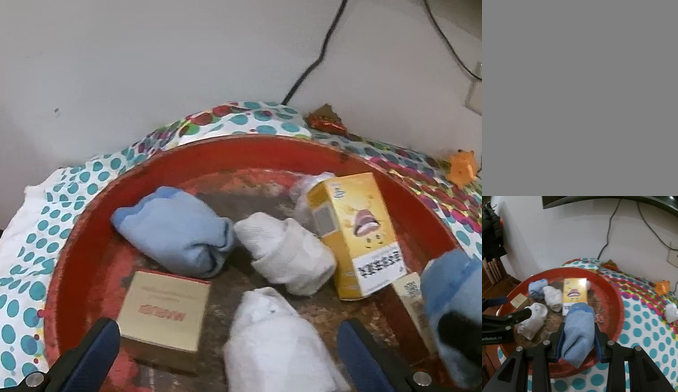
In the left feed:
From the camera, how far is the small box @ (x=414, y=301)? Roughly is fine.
16 cm or so.

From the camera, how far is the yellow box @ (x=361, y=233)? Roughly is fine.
18 cm or so.

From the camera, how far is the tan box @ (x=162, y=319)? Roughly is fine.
12 cm or so.

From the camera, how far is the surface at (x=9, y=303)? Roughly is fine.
24 cm or so.

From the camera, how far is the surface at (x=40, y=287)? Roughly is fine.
26 cm or so.

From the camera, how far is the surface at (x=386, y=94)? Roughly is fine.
36 cm or so.

